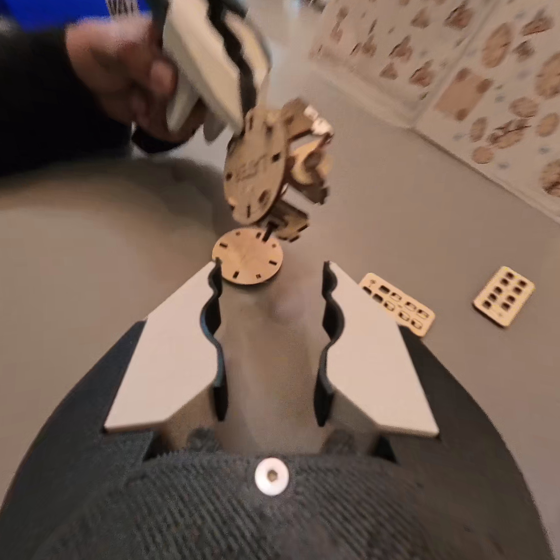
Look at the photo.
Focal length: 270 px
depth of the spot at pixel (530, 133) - 25.9 cm.
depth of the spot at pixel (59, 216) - 22.1 cm.
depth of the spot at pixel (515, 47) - 25.2 cm.
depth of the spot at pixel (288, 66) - 39.1 cm.
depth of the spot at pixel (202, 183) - 25.3 cm.
